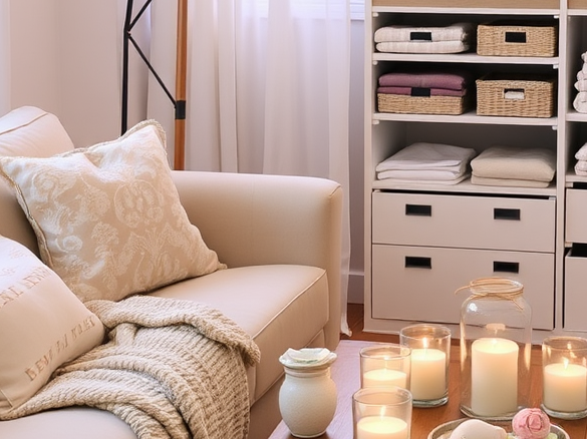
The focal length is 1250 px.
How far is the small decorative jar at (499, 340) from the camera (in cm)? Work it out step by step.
Edge pixels: (494, 276), (496, 422)
Actual size ≈ 26.7 cm
Size in the image = sqrt((496 - 494)^2 + (422 - 276)^2) = 146 px
Distance from the camera = focal length * actual size / size in the image = 1250 * 26.7 / 146 = 228.6 cm
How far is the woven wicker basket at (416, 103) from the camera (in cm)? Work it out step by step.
Edge pixels: (376, 102), (466, 104)
Actual size ≈ 28.4 cm
Size in the image = sqrt((466 - 376)^2 + (104 - 102)^2) = 90 px
Distance from the camera = focal length * actual size / size in the image = 1250 * 28.4 / 90 = 394.4 cm
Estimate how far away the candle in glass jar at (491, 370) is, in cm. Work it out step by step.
Edge pixels: (491, 332), (490, 417)
Actual size ≈ 15.4 cm
Size in the image = sqrt((491 - 490)^2 + (417 - 332)^2) = 85 px
Distance from the camera = focal length * actual size / size in the image = 1250 * 15.4 / 85 = 226.5 cm
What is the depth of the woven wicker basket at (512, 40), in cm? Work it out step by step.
Edge pixels: (476, 40), (557, 40)
Actual size ≈ 25.3 cm
Size in the image = 557 - 476 = 81 px
Distance from the camera = focal length * actual size / size in the image = 1250 * 25.3 / 81 = 390.4 cm
